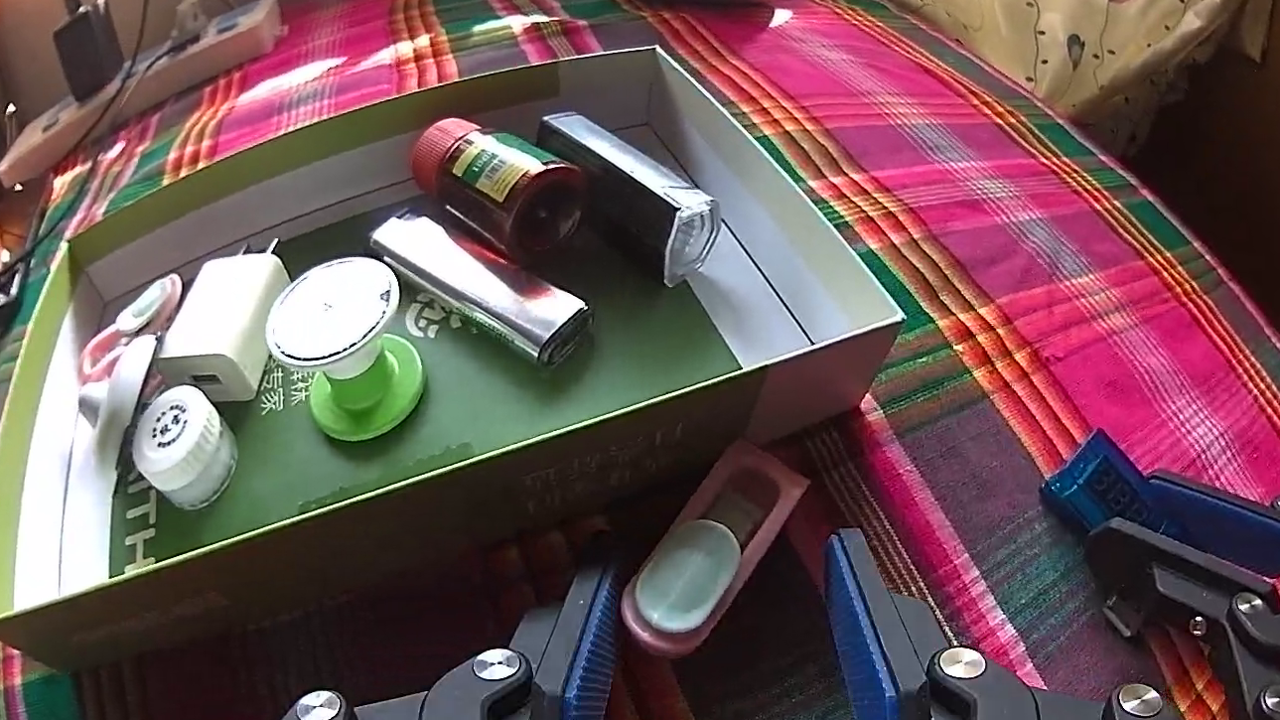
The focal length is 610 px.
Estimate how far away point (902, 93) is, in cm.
28.5
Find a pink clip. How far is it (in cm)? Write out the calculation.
Position in the image: (749, 487)
Edge pixels: (672, 525), (746, 578)
Size in the image = √((746 − 672)² + (578 − 525)²) = 91 px
True size ≈ 1.7 cm
Depth = focal length × true size ÷ size in the image = 610 × 1.7 ÷ 91 = 11.4 cm
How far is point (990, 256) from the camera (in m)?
0.21
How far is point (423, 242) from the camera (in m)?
0.16
